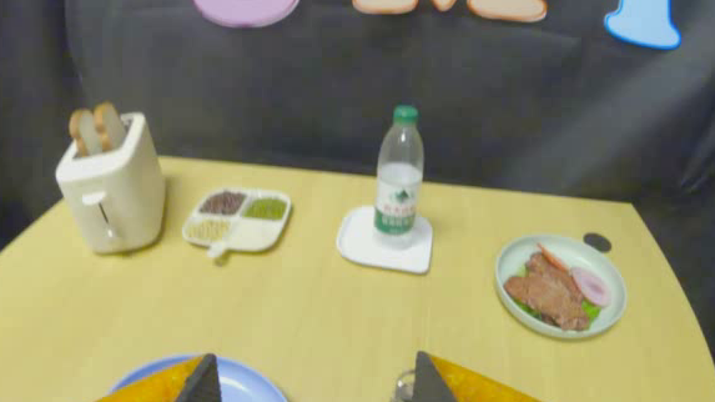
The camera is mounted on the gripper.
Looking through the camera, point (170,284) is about 51.4 cm away.
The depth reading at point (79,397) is 33.7 cm.
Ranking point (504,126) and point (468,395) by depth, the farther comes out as point (504,126).
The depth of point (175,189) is 72.2 cm.
